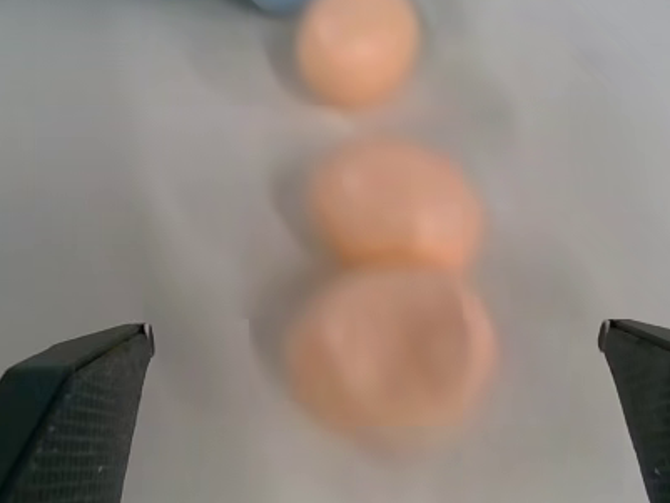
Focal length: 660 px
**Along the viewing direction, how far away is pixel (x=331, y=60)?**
Its depth is about 0.221 m.

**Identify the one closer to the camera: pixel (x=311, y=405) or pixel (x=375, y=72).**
pixel (x=311, y=405)

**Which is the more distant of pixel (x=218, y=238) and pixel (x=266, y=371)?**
Pixel (x=218, y=238) is more distant.

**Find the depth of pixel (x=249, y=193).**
0.205 m from the camera.

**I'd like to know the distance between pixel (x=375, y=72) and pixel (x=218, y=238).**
Straight line: 0.077 m.

